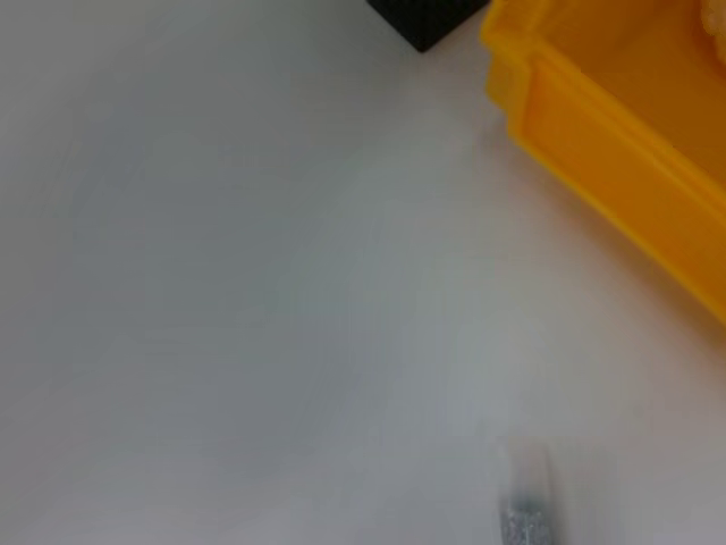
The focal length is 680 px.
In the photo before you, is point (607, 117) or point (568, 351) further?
point (568, 351)

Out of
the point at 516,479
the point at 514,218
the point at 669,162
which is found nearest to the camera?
the point at 669,162

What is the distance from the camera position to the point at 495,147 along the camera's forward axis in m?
0.23

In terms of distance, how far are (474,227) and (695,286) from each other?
6.6 cm

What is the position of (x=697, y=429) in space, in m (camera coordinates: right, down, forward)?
(0.093, 0.044, 0.198)

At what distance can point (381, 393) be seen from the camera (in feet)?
0.67

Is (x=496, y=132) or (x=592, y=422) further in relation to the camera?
(x=496, y=132)

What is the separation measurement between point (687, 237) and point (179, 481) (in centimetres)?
15.3

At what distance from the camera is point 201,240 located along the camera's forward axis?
0.22m

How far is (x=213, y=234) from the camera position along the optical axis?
0.729 ft

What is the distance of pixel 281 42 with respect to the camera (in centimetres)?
24.3

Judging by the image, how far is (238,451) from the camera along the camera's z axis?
0.662 feet

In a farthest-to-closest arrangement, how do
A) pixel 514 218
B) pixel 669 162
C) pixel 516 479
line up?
1. pixel 514 218
2. pixel 516 479
3. pixel 669 162

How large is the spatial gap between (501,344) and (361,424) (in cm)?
4.8

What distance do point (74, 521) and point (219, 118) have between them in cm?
13.3

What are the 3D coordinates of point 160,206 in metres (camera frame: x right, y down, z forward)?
(-0.069, -0.022, 0.226)

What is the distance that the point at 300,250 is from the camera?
0.720ft

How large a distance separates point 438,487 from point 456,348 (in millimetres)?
41

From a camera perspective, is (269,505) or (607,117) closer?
(607,117)

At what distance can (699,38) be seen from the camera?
9.07 inches

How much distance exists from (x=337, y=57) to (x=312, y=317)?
0.09 metres

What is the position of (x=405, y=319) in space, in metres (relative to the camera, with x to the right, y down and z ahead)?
(0.011, 0.014, 0.211)

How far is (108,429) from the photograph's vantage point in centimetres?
20.5
